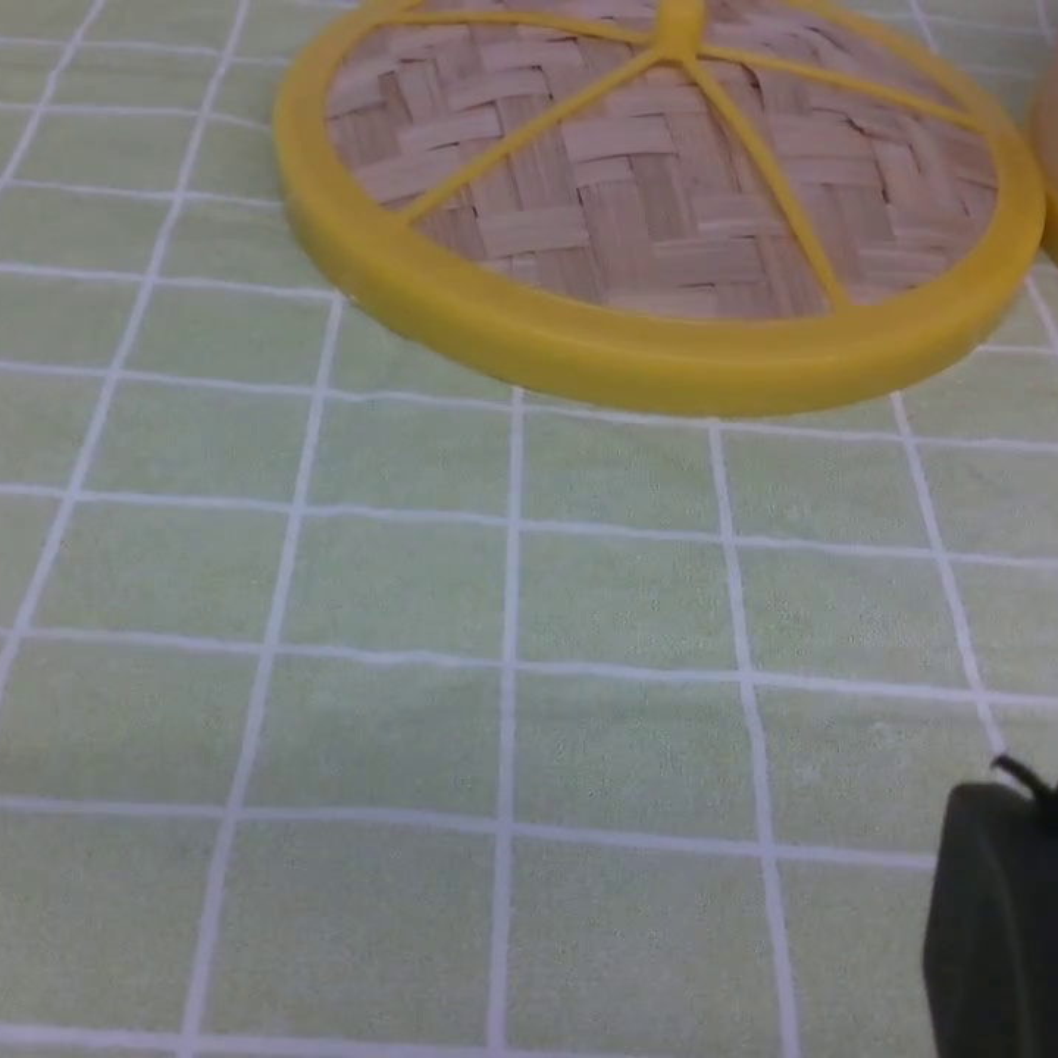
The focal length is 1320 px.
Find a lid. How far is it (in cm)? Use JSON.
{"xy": [660, 204], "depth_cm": 34.2}
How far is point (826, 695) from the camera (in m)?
0.26
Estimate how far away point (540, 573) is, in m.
0.28
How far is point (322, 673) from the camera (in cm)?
25.5
